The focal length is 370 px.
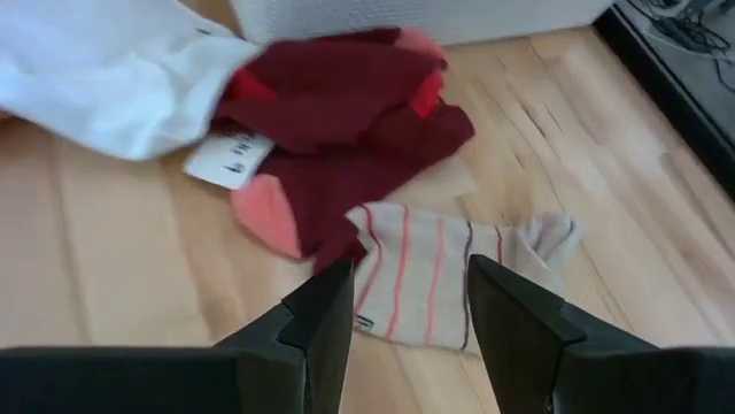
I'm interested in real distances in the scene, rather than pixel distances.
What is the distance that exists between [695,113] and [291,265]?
355mm

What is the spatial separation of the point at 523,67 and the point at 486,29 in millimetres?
48

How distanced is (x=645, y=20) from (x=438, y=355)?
0.38 metres

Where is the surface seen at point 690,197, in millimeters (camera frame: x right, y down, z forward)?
(251, -10, 291)

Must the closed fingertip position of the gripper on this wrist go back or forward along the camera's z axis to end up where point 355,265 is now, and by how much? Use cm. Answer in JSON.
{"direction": "forward", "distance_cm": 7.9}

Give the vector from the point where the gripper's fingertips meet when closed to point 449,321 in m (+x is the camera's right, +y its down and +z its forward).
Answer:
(0.028, 0.038, 0.078)

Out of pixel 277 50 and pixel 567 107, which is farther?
pixel 567 107

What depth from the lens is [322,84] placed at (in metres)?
0.20

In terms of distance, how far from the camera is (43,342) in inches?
5.94

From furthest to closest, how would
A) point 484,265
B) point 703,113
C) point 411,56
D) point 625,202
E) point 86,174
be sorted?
point 703,113 > point 625,202 > point 411,56 > point 86,174 > point 484,265

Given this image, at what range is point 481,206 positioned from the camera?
236mm

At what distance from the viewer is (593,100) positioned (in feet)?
1.02

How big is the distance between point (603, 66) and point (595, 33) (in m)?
0.04

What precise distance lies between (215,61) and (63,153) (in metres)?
0.09

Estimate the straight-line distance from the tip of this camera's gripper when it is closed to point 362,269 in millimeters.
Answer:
79

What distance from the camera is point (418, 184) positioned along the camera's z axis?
0.758ft

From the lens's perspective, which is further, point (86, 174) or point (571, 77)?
point (571, 77)

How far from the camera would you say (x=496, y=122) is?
27.1 cm

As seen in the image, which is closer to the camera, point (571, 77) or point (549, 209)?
point (549, 209)

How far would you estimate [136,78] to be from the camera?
0.19 metres

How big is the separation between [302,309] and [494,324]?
0.04 m

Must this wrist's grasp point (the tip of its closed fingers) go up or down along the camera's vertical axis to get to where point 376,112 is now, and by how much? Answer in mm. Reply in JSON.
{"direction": "up", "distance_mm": 72}

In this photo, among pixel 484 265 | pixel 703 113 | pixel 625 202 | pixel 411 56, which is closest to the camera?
pixel 484 265

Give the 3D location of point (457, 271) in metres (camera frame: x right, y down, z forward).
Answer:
(0.046, 0.033, 0.200)

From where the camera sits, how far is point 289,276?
188 mm

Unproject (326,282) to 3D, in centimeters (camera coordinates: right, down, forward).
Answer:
(-1.1, 1.7, 8.6)

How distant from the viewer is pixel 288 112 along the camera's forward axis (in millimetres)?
198
